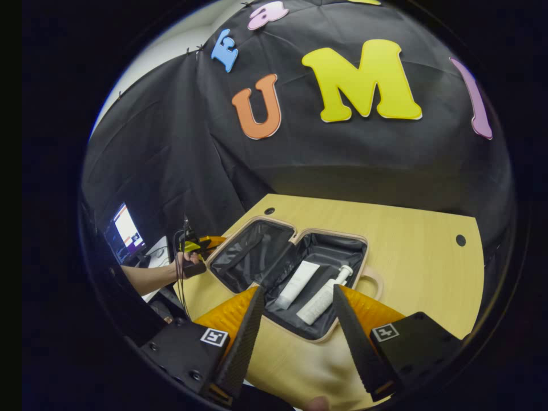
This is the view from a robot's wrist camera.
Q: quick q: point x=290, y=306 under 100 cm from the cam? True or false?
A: True.
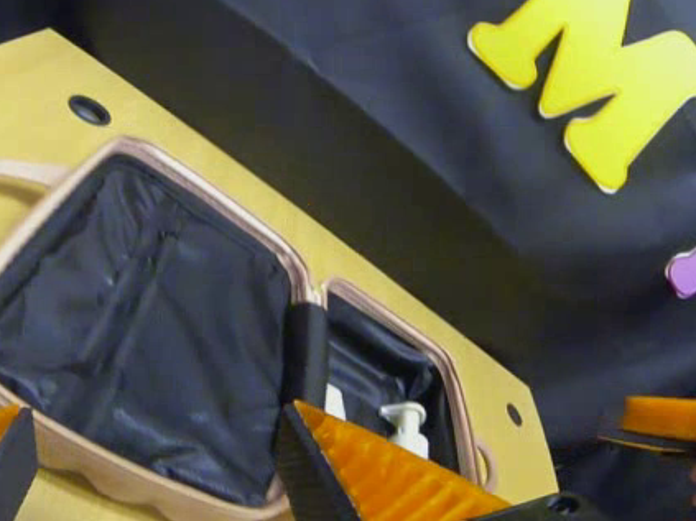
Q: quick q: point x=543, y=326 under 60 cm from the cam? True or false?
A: False.
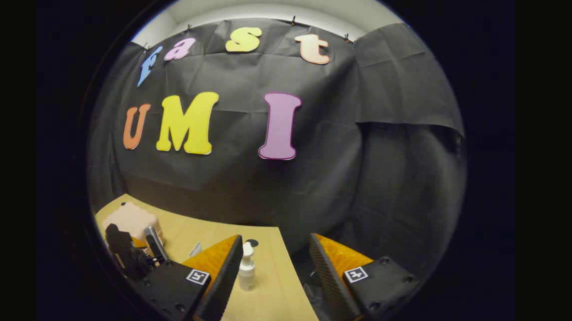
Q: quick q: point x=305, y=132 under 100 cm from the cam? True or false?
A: True.
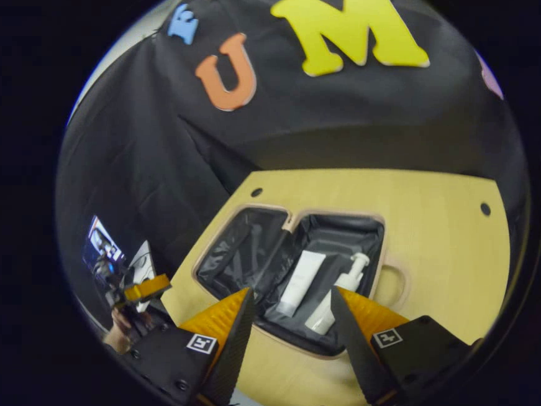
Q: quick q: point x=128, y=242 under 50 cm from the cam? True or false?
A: False.
